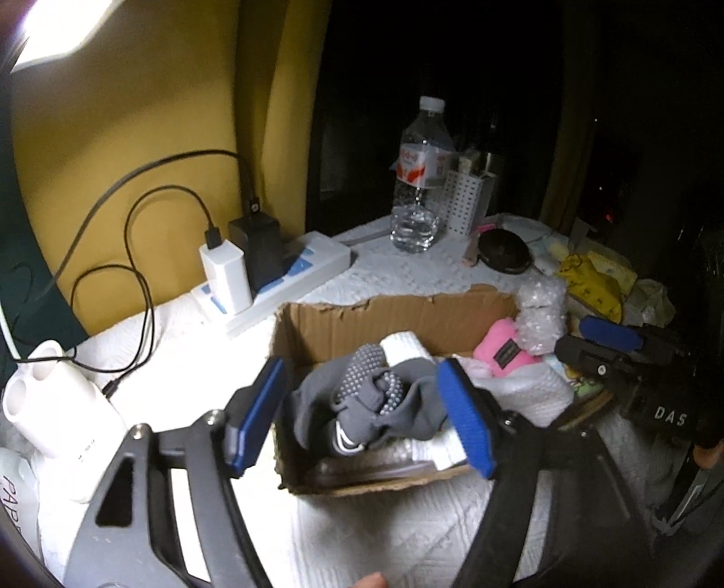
torn cardboard box (x, y): column 385, row 311
closer to camera (pixel column 240, row 202 vs pixel column 428, row 172): Pixel column 240, row 202.
bubble-wrap roll in frame: Yes.
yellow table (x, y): Yellow table not visible.
